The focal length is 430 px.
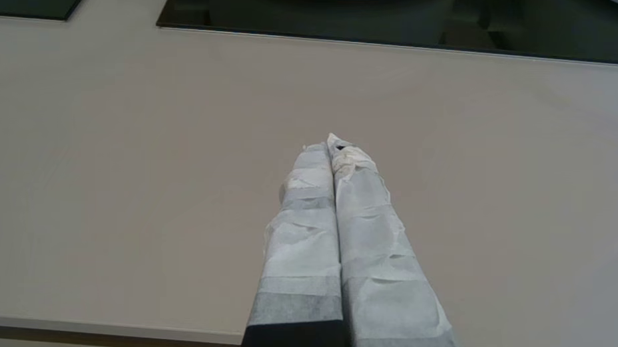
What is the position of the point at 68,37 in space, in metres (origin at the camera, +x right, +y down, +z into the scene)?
(-0.201, -0.114, 0.351)

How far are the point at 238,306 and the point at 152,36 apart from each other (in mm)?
249

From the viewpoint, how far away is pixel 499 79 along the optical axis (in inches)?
13.83

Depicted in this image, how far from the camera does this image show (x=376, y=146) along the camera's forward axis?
0.978 ft

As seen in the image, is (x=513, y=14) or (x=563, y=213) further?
(x=513, y=14)

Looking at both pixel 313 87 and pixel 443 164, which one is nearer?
pixel 443 164

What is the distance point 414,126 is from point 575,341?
16.2cm

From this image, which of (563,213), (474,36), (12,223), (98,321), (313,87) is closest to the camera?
(98,321)

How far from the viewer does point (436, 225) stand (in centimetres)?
26.1

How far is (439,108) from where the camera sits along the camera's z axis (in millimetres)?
325

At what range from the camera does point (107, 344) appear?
20.8 cm

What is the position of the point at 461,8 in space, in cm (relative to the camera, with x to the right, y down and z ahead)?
(14.6, -15.8, 41.4)

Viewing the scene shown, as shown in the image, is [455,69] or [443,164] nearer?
[443,164]

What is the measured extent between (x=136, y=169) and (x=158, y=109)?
2.17 inches

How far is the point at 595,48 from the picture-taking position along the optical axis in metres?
0.385

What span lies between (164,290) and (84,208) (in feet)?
0.249

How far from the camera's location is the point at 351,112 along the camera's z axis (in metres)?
0.315

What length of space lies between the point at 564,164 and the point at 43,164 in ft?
1.142

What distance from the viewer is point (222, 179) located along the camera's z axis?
0.889ft

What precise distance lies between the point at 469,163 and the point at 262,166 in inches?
5.48

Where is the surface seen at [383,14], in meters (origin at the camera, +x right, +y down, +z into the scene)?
(0.070, -0.148, 0.400)

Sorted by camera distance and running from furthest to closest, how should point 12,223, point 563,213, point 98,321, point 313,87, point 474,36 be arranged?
point 474,36
point 313,87
point 563,213
point 12,223
point 98,321

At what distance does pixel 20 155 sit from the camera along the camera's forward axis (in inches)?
10.67
